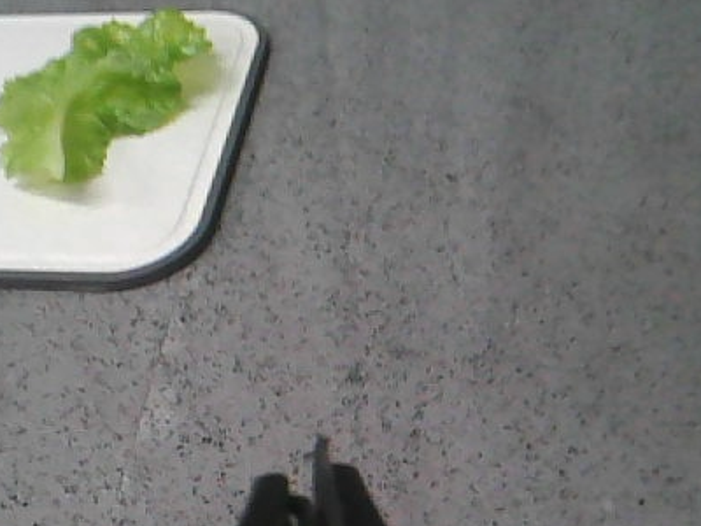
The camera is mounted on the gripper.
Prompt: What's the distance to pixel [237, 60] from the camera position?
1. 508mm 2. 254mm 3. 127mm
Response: 1

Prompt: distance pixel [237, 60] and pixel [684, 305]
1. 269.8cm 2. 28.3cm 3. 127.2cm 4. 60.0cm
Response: 2

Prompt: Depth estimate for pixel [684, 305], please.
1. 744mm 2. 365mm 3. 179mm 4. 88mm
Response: 2

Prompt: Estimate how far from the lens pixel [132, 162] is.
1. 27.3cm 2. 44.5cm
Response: 2

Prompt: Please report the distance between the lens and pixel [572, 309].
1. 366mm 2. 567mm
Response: 1

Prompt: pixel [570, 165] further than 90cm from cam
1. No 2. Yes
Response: 1

